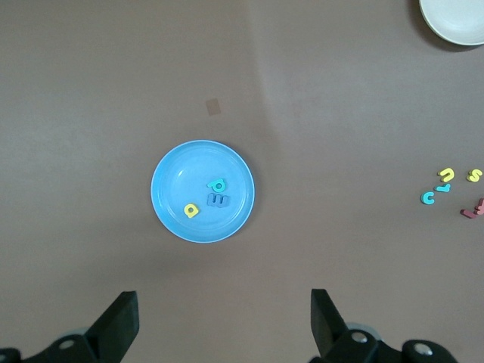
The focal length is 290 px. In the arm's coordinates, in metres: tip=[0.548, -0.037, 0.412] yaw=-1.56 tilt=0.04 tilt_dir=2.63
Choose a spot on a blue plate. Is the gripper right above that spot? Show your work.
Blue plate: pixel (197, 164)
Going straight down, the gripper lands at: (243, 190)
Offset right in the image ≈ -0.088 m
Offset up in the image ≈ 0.052 m
Image right, in the arm's axes = (cos(yaw), sin(yaw)) = (cos(-1.56), sin(-1.56)) = (0.011, -1.000)
Image up, in the arm's axes = (-sin(yaw), cos(yaw)) = (1.000, 0.011)
Move = offset right · image right + offset up · image up = -0.088 · (0.011, -1.000) + 0.052 · (1.000, 0.011) = (0.051, 0.089) m
Goal = tip + move = (0.548, -0.037) + (0.051, 0.089) = (0.599, 0.052) m
Distance to move = √(0.051² + 0.089²) = 0.103 m
Lined up (within 0.02 m)? 0.103 ≥ 0.02, so no
